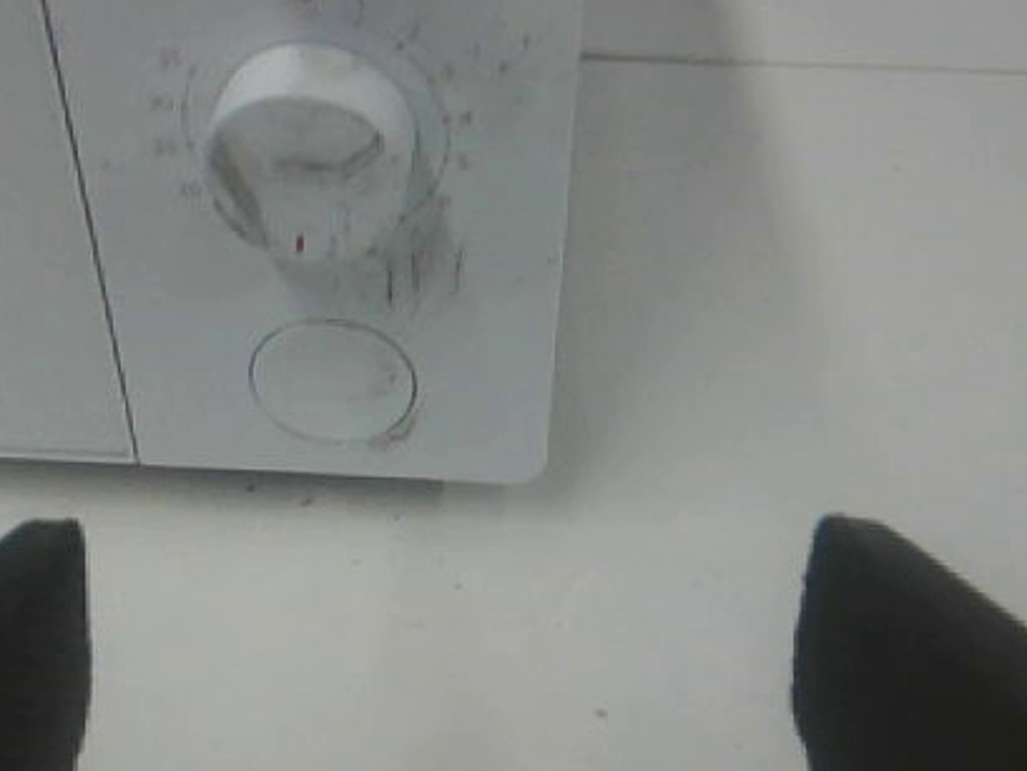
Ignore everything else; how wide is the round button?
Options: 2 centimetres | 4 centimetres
4 centimetres
